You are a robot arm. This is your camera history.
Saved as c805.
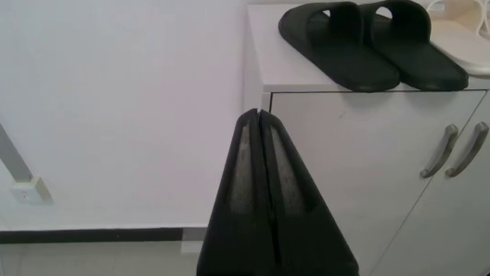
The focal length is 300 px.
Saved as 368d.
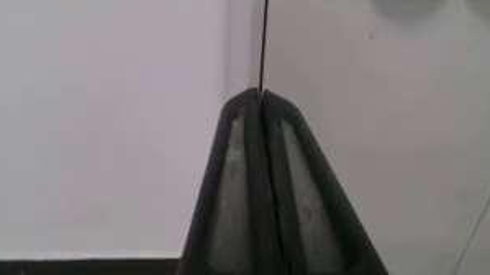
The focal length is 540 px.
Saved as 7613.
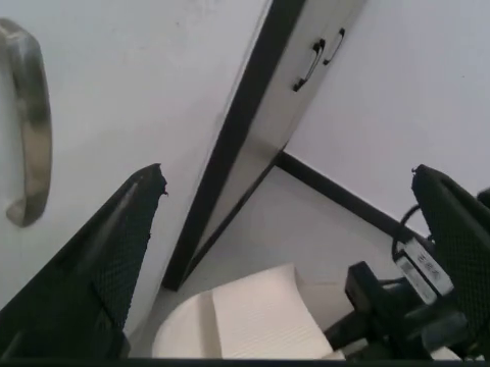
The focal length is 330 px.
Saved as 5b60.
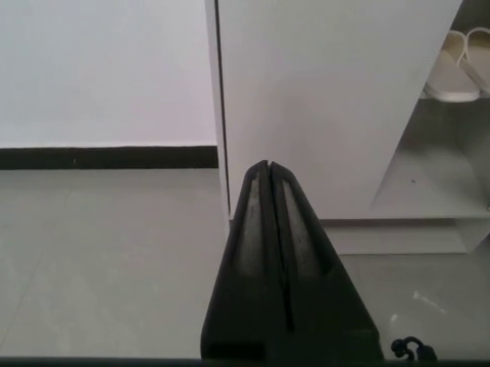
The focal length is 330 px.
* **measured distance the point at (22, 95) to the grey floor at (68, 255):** 11 in
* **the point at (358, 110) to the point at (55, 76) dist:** 19 in
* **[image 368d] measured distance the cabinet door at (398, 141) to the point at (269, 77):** 5 in
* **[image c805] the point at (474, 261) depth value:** 21 in
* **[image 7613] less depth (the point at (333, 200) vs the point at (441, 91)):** the point at (441, 91)
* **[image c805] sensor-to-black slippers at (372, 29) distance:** 12 in
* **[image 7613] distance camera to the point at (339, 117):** 39 in
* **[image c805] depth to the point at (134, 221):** 29 in
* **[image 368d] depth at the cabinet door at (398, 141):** 16 in
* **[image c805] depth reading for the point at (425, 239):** 18 in
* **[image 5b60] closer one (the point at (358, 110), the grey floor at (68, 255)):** the point at (358, 110)
